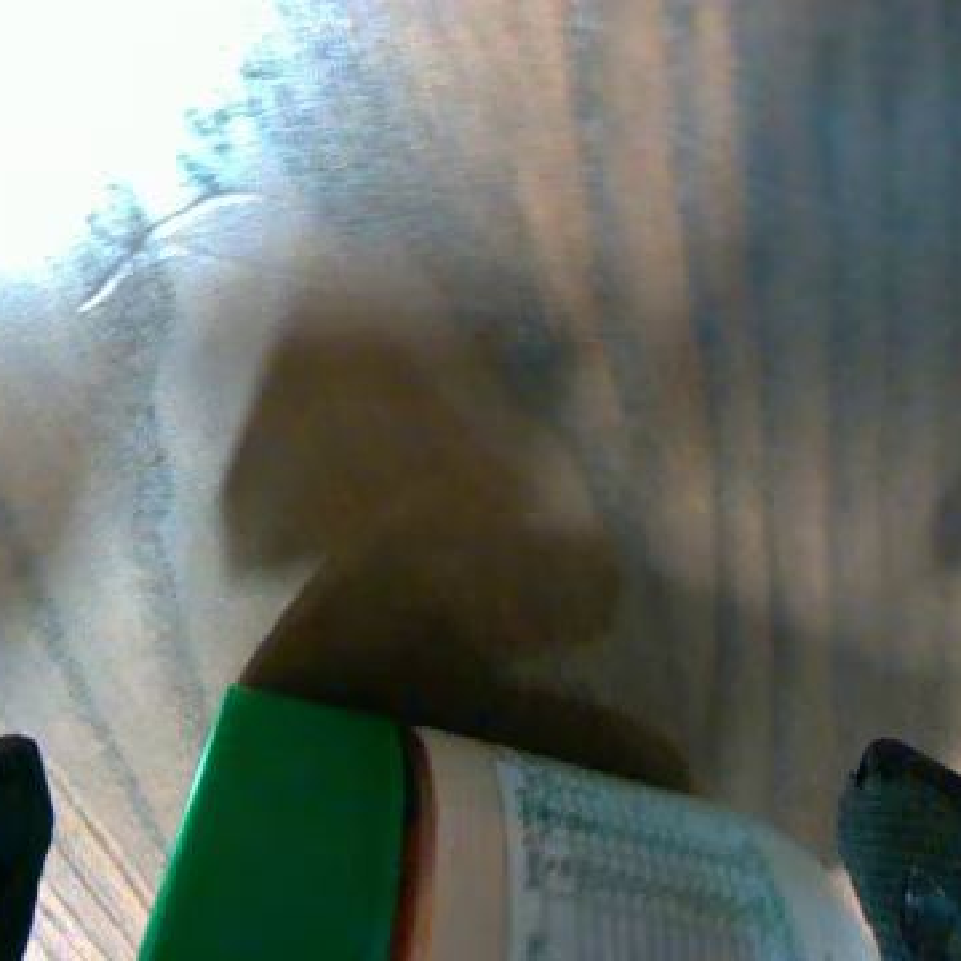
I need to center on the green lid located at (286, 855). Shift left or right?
Left.
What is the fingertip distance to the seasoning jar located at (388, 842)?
8 millimetres.
